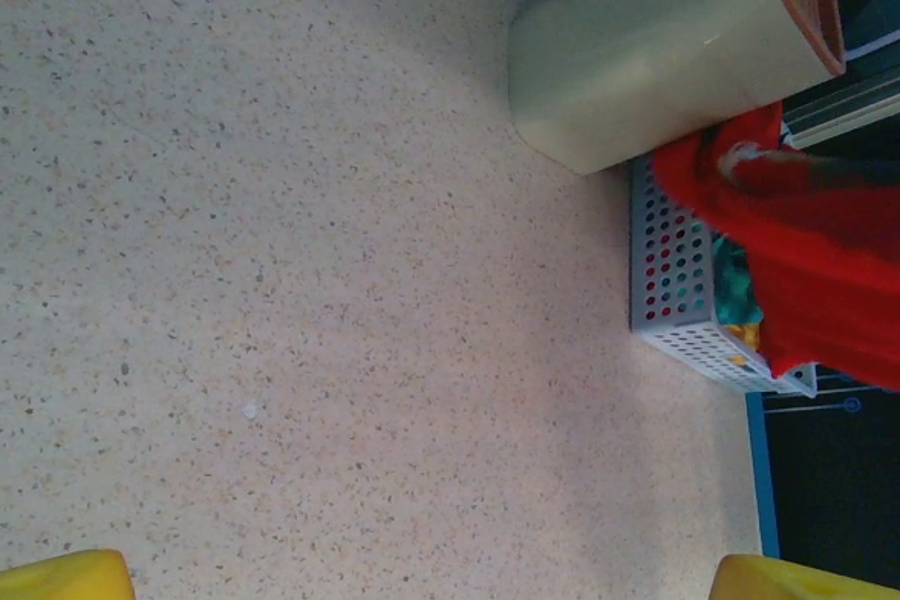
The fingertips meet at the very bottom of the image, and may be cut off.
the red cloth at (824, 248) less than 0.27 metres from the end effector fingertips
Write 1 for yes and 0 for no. 0
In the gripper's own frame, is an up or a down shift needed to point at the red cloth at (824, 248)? down
